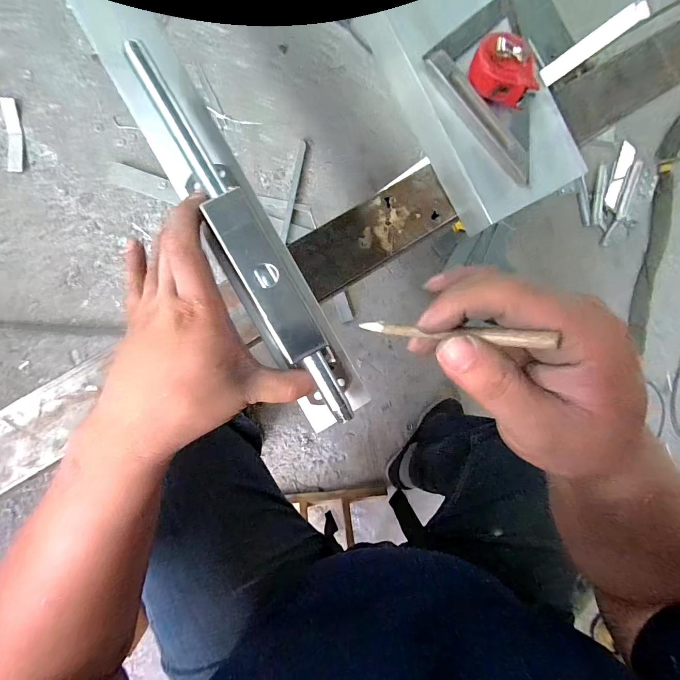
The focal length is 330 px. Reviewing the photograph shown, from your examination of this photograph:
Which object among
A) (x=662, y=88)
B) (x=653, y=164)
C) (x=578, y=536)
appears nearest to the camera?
(x=578, y=536)

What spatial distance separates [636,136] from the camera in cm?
92.7

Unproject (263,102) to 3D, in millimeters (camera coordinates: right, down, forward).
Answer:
(-190, -589, 822)

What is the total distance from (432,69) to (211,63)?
27.51 inches

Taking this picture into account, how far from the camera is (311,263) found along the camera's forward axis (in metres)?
0.406

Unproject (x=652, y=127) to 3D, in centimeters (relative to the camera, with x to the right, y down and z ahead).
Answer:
(84.0, -57.0, 89.1)

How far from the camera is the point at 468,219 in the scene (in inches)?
16.41

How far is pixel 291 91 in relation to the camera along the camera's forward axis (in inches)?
32.48

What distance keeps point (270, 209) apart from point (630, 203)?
1019 millimetres

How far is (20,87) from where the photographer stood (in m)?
0.766

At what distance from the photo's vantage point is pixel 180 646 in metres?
0.336

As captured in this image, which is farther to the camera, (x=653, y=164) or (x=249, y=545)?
(x=653, y=164)

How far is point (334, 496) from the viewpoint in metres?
0.840

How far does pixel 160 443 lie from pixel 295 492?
718 millimetres

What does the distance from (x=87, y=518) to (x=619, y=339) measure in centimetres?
28.5

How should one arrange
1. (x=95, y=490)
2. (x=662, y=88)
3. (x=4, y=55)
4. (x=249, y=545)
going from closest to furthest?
(x=95, y=490)
(x=249, y=545)
(x=662, y=88)
(x=4, y=55)

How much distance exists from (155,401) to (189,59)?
943 mm

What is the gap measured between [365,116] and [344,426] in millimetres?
797

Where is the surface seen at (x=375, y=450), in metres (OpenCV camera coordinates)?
(0.092, 0.284, 0.850)

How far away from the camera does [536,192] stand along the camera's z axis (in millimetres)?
386

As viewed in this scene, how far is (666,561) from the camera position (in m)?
0.232

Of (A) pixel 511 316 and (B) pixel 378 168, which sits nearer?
(A) pixel 511 316

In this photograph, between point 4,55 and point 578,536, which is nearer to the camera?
point 578,536
